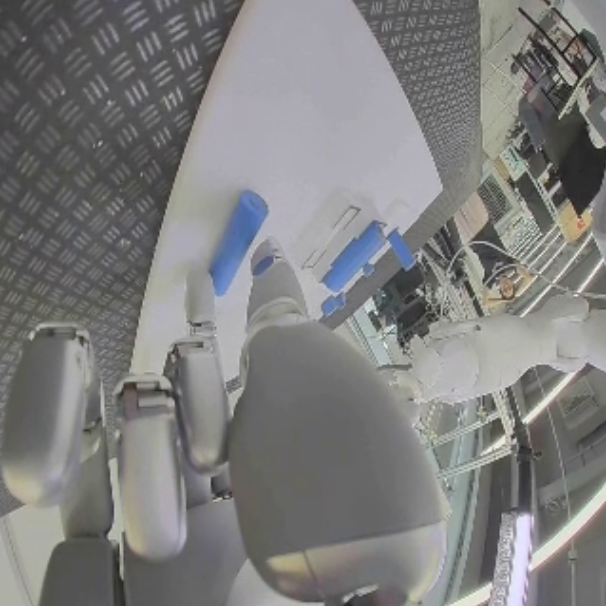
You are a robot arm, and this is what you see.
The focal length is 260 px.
I'd like the distance from the camera to the surface at (x=227, y=274).
=> 0.126 m
How far does the peg near (x=238, y=240) lie from the point of view of this shot?
=> 0.114 m
The surface at (x=225, y=217) — depth?
=> 0.119 m
what is distance of the surface at (x=456, y=377) to the camera
=> 0.385 m
please estimate depth for the surface at (x=114, y=284)
=> 0.101 m
